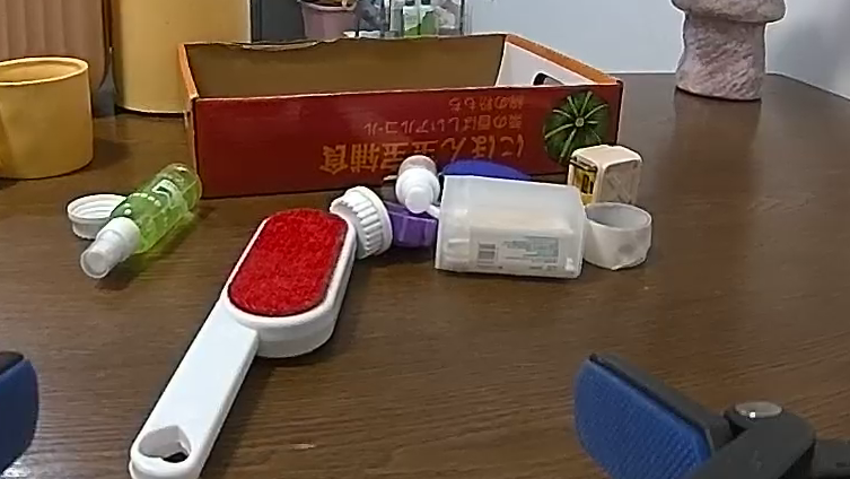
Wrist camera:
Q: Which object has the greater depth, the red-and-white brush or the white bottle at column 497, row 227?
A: white bottle
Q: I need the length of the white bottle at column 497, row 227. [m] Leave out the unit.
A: 0.082
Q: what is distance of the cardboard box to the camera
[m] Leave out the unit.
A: 0.580
